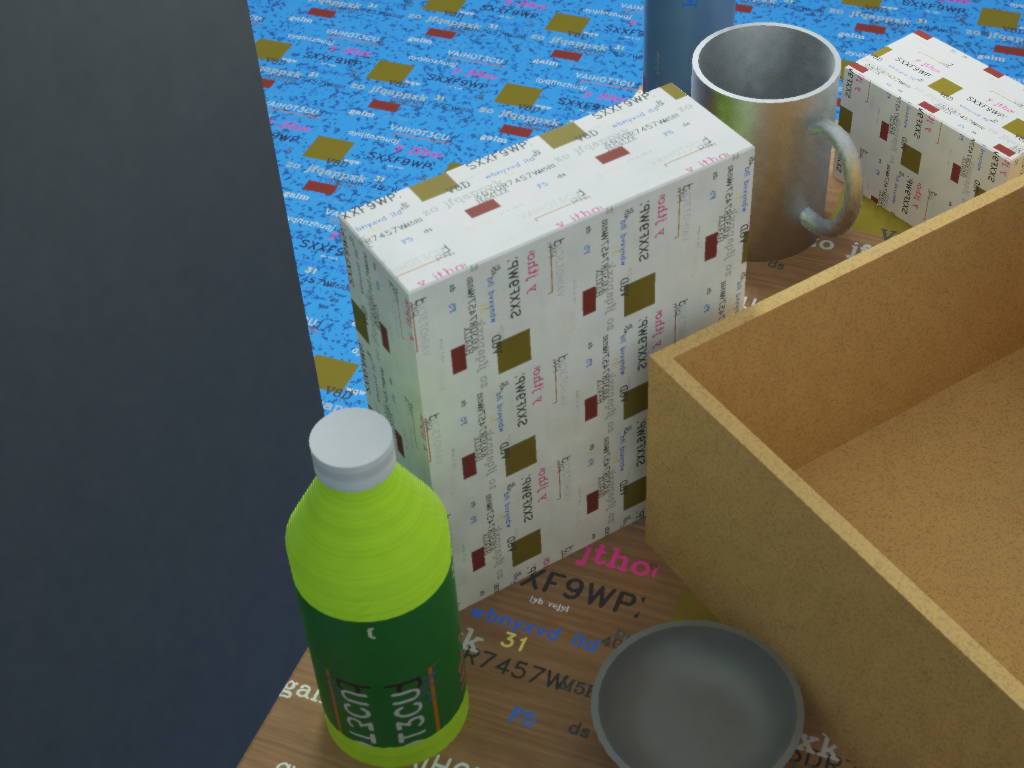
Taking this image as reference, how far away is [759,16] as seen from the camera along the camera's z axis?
2598 millimetres

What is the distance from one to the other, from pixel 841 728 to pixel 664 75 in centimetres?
42.5

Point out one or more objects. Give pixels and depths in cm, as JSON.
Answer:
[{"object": "mug", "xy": [781, 129], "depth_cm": 81.3}]

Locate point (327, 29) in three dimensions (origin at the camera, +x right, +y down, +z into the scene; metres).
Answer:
(-0.314, -0.603, 2.633)

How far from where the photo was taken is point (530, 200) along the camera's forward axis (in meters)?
0.606

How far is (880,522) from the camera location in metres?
0.730

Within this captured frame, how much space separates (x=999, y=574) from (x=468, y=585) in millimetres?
241

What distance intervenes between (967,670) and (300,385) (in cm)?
86.9

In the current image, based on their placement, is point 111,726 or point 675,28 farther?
point 111,726

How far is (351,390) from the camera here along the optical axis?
6.541 feet

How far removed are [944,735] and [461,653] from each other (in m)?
0.194

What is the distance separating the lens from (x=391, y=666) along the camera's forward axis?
601 mm

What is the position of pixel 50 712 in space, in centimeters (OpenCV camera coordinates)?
(-31.9, 22.7, 107.1)

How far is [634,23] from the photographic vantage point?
260.0cm

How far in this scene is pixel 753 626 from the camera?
66.9cm

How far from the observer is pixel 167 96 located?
3.389 feet

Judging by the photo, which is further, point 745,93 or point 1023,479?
point 745,93

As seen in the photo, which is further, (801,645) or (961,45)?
(961,45)
